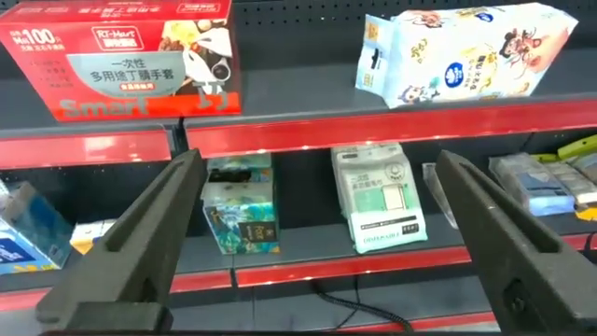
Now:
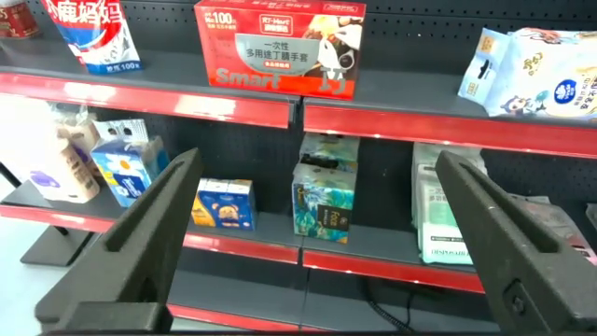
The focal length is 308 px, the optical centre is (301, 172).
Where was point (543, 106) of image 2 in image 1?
[437, 92]
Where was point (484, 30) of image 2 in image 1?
[367, 16]
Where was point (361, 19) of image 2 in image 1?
[224, 20]
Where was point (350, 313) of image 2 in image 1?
[301, 310]
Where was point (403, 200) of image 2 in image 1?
[330, 190]
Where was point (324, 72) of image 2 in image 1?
[198, 87]
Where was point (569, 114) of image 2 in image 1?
[462, 96]
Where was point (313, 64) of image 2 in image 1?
[183, 80]
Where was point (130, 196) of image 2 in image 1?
[5, 261]
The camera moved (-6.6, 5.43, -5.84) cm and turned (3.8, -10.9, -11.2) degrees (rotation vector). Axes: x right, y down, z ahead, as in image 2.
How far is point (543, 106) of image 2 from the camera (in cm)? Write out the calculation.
Match in image 1: (437, 92)
Lens distortion: small
Without the rotation = (437, 92) rotated by (-3.8, 10.9, 11.2) degrees = (525, 142)
Shift in y = 142 - 106 = 36 px
Pixels from centre = 142 - 172 = -30 px
Depth = (focal length * move down - pixels from centre * move ahead) / shift = (308 * 5.43 - (-30) * (-5.84)) / 36 = (1672.44 - 175.2) / 36 = 1497.24 / 36 = 41.6 cm
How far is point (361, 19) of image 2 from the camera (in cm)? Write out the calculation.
Match in image 1: (224, 20)
Lens distortion: small
Without the rotation = (224, 20) rotated by (-3.8, 10.9, 11.2) degrees = (312, 41)
Shift in x = 312 - 361 = -49 px
Pixels from centre = 312 - 301 = 11 px
Depth = (focal length * move right - pixels from centre * move ahead) / shift = (308 * (-6.6) - 11 * (-5.84)) / (-49) = (-2032.8 - (-64.24)) / (-49) = -1968.56 / (-49) = 40.2 cm
